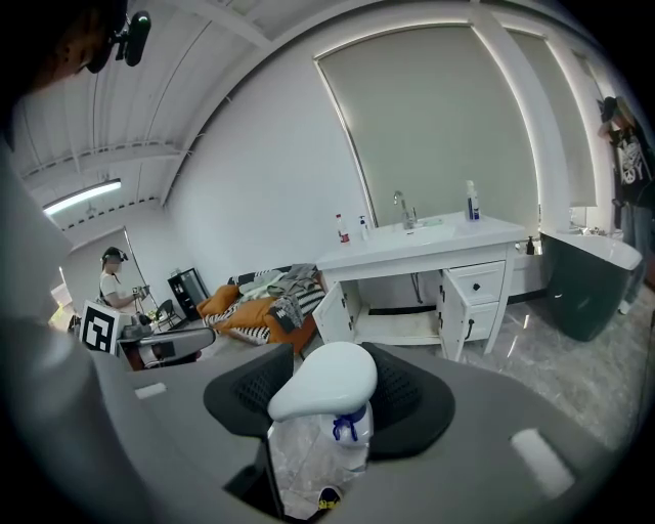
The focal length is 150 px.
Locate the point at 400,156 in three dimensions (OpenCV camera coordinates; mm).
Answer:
(551, -815, 961)

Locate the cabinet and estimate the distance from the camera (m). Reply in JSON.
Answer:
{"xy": [430, 256], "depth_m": 0.597}

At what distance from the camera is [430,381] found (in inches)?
2.07

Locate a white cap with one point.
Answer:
[321, 380]

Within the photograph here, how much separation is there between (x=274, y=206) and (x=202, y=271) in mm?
2537

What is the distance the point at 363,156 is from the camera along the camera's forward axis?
1070 millimetres

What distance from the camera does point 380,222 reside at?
124.3cm

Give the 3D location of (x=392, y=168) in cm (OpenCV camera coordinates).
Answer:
(50.0, -73.7, 102.6)

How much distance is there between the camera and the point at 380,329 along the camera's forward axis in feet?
3.192

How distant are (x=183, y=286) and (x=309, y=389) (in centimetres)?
392.0

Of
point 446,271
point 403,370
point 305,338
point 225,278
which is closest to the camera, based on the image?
point 403,370

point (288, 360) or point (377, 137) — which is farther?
point (377, 137)

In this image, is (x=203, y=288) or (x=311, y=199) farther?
(x=203, y=288)

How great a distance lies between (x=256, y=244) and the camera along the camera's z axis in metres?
1.669

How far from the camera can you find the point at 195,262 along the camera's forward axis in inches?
104.60

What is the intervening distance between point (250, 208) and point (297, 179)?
670mm

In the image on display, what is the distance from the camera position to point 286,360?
9.7cm

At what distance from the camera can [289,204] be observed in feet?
4.298

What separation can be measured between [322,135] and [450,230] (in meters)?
1.086
